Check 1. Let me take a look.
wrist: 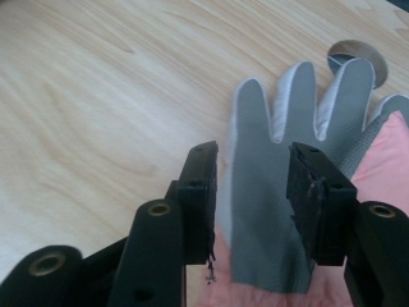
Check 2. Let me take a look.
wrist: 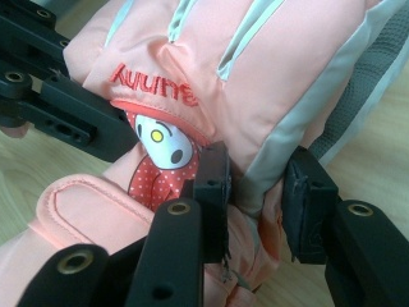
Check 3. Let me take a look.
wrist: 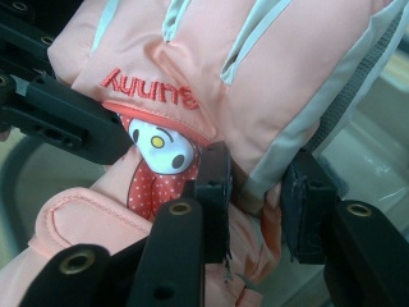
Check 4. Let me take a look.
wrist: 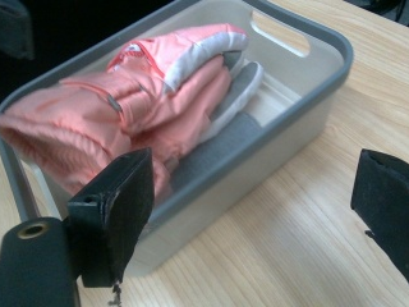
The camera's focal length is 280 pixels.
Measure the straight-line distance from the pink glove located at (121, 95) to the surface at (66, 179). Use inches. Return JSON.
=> {"value_in": 2.4}
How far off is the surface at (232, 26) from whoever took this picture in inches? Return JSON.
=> {"value_in": 9.4}
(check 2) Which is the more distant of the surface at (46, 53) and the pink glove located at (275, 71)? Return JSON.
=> {"value": "surface at (46, 53)"}
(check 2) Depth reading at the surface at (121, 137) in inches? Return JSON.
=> {"value_in": 3.8}
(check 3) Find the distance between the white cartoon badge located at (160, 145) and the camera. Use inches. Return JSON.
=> {"value_in": 3.5}
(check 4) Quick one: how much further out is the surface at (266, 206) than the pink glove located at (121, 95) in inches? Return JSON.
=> {"value_in": 2.5}
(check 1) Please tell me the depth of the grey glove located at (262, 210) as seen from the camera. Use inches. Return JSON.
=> {"value_in": 5.2}
